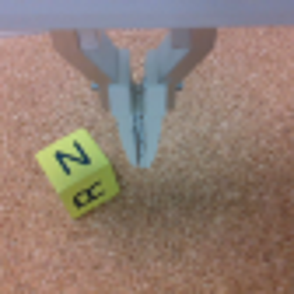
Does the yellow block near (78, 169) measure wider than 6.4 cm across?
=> No.
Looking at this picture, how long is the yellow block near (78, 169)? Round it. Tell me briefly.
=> Estimated 5 cm.
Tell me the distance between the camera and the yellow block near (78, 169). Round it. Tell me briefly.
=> Maybe 21 cm.
